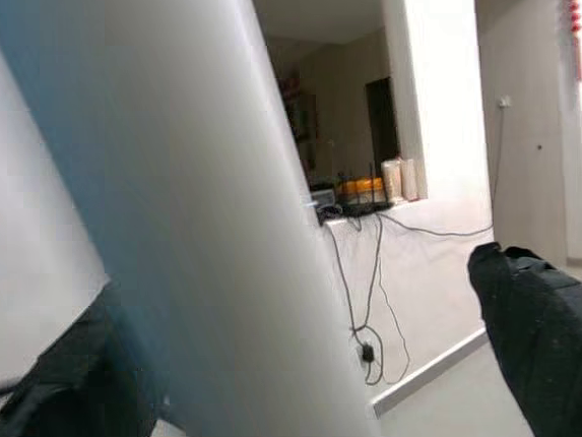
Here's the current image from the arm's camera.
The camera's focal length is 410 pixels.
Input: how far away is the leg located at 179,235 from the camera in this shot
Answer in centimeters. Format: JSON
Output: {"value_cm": 5.6}
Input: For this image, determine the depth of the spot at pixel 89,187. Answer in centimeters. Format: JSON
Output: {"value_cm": 5.6}
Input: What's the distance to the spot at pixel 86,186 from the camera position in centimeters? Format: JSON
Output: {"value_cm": 5.7}
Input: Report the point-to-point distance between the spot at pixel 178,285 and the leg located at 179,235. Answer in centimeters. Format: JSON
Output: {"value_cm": 0.7}
